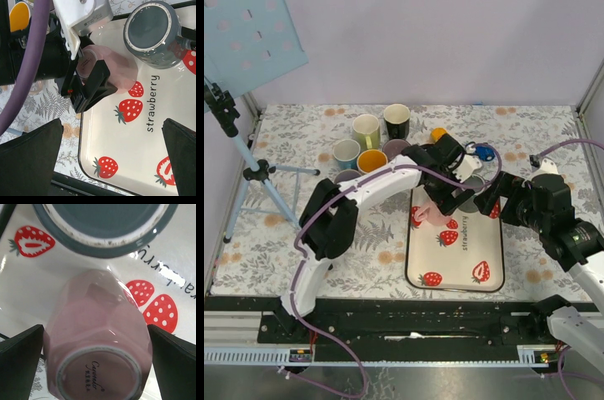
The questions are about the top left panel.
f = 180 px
gap fingertips the grey mug at 151,32 - 0.165 metres
